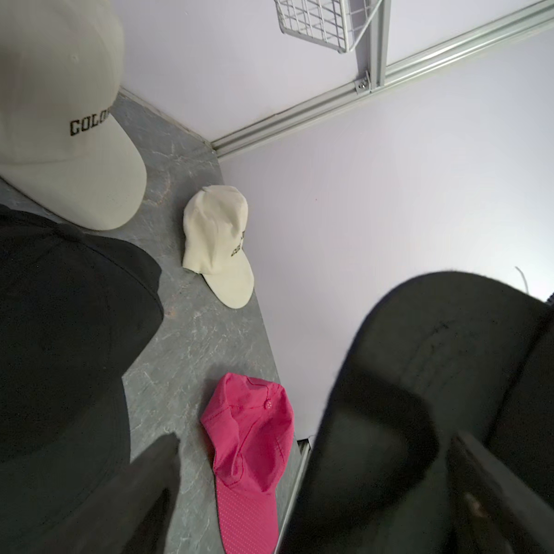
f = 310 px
Q1. how far sideways is the black cap @ 12,312 from the tool tip
Use a full sentence.
A1. The side offset from the fingertips to the black cap @ 12,312 works out to 15.7 cm left.

Q2. In the photo, does the pink cap @ 249,414 appear to the left of the hand?
A2. Yes.

Q3. The black cap @ 12,312: still ahead of the fingertips after they advance 20 cm in the direction they face?
A3. No.

